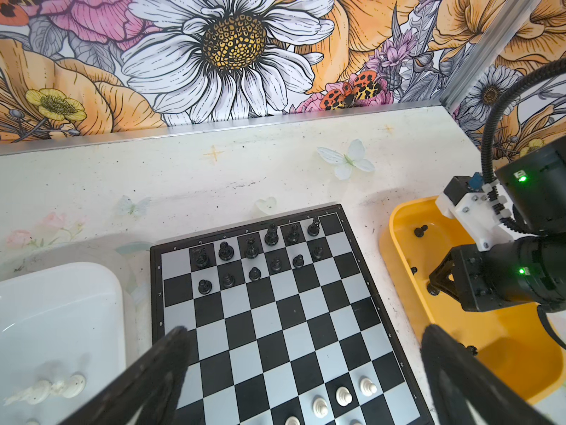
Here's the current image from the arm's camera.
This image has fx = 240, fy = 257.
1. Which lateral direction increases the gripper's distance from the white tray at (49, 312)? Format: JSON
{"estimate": "right"}
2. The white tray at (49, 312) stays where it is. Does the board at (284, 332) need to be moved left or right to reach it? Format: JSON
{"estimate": "left"}
